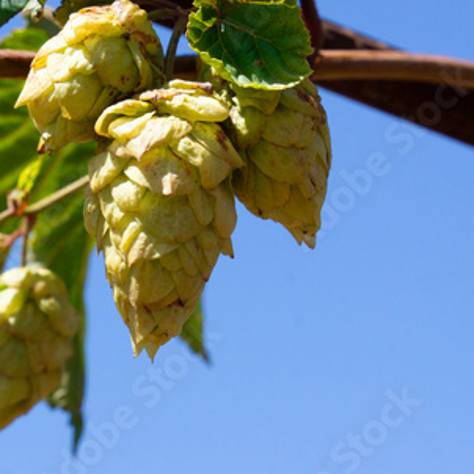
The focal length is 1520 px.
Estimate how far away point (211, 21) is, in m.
0.265
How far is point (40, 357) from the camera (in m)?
0.343
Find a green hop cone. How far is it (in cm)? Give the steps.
Position in the image: (160, 206)
Edge pixels: (151, 357), (176, 80)
Span in pixels = sqrt((176 - 151)**2 + (357 - 80)**2) = 278 px
Actual span ~ 4.4 cm
Depth = focal length * actual span / span in pixels = 1520 * 4.4 / 278 = 24.1 cm
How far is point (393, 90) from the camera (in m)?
0.355
